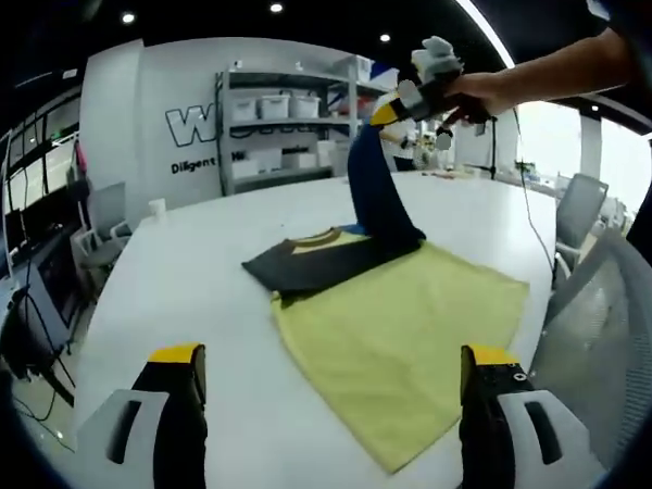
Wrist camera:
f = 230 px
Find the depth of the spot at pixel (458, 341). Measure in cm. The spot at pixel (458, 341) sits about 21.5 centimeters away.
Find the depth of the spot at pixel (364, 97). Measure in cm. The spot at pixel (364, 97) sits about 298.0 centimeters away.
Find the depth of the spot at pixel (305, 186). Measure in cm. The spot at pixel (305, 186) sits about 112.3 centimeters away.
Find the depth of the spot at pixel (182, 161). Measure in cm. The spot at pixel (182, 161) sits about 207.1 centimeters away.
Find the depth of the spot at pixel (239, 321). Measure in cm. The spot at pixel (239, 321) sits about 27.2 centimeters away.
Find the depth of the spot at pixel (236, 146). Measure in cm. The spot at pixel (236, 146) sits about 239.4 centimeters away.
